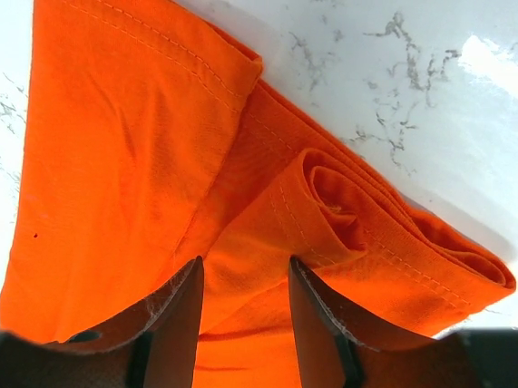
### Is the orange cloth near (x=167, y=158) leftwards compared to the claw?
Yep.

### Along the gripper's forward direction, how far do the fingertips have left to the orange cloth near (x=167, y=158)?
3.9 centimetres.

